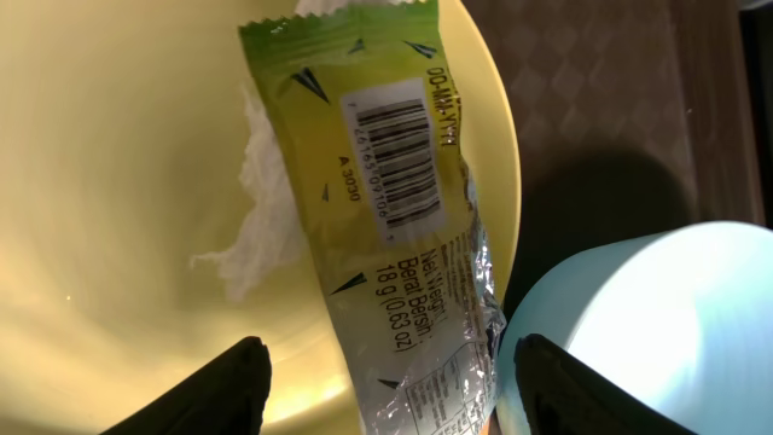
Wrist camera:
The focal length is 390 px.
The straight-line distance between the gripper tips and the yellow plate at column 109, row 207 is 9 cm.
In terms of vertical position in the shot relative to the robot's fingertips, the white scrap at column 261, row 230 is further up.
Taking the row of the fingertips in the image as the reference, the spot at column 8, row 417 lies below it.
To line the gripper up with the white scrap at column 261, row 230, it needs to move 4 cm to the left.
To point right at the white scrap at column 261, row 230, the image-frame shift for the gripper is up.
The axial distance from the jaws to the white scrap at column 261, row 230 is 4 cm.
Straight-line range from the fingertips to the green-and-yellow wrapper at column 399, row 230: 3 cm.
